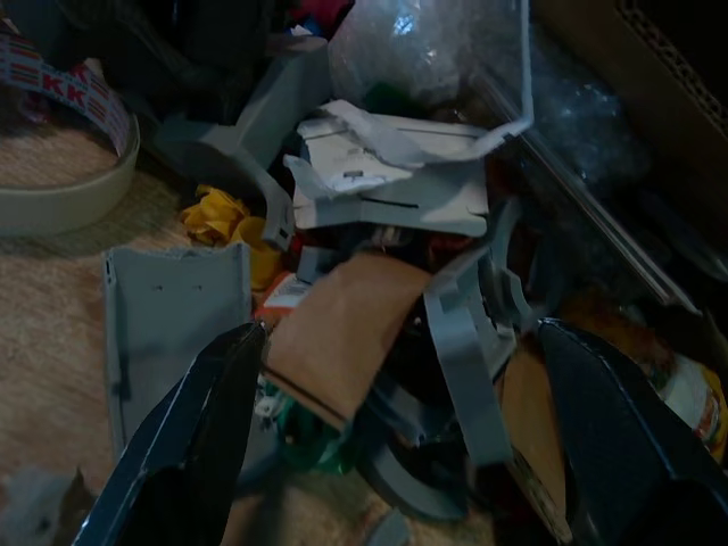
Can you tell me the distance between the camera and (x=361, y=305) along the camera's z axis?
0.144 metres

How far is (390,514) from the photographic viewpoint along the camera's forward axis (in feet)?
0.473

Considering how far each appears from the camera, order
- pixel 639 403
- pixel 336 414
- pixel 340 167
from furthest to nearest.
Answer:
pixel 340 167
pixel 336 414
pixel 639 403

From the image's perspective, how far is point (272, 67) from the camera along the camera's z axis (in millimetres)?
190

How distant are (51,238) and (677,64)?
237mm

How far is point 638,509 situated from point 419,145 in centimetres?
14.3

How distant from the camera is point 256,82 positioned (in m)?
0.189

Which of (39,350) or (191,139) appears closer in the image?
(39,350)

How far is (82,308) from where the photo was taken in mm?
146

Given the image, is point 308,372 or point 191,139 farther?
point 191,139

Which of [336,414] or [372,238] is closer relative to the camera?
[336,414]

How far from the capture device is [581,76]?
0.658ft

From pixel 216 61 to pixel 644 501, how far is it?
0.608ft

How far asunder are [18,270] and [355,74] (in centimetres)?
16.6

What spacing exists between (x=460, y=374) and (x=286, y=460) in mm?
60

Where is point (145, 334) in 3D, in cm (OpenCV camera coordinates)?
(-6.7, 2.1, 14.2)

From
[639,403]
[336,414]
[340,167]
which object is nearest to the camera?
[639,403]

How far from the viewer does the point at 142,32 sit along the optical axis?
150 mm

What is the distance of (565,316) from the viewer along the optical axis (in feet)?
0.752

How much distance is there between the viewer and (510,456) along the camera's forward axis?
12.6 cm

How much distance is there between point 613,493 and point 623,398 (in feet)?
0.051

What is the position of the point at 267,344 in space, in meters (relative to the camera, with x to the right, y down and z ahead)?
(-0.027, 0.022, 0.131)

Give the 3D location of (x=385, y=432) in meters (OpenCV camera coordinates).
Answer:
(0.008, 0.056, 0.154)
